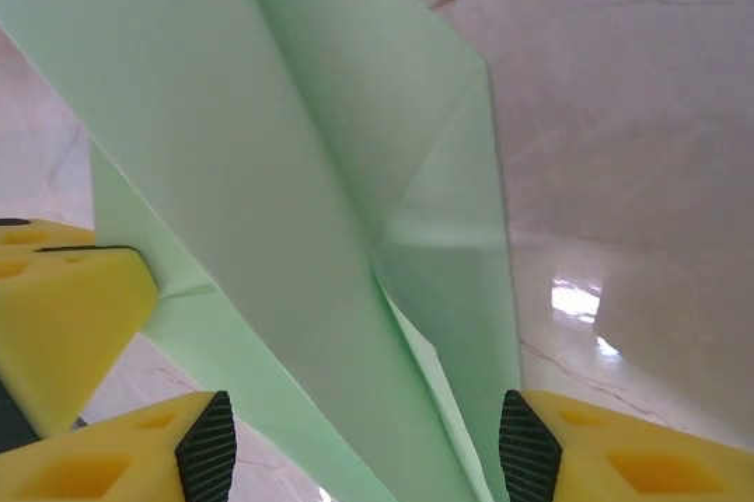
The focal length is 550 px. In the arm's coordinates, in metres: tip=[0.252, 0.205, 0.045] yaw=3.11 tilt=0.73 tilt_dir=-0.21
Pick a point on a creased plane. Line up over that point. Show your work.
Creased plane: pixel (268, 152)
Where the gripper would land: (480, 328)
Gap right in the image: about -0.045 m
Gap up in the image: about 0.036 m
Image right, in the arm's axes = (cos(yaw), sin(yaw)) = (cos(3.11), sin(3.11)) = (-1.000, 0.032)
Image up, in the arm's axes = (-sin(yaw), cos(yaw)) = (-0.032, -1.000)
Move = gap right * image right + gap up * image up = -0.045 * (-1.000, 0.032) + 0.036 * (-0.032, -1.000) = (0.044, -0.037) m
Target = tip + move = (0.252, 0.205) + (0.044, -0.037) = (0.296, 0.168) m
Distance to move = sqrt(0.044^2 + (-0.037)^2) = 0.057 m
Lined up before the move (within 0.02 m)? 0.057 >= 0.02, so no
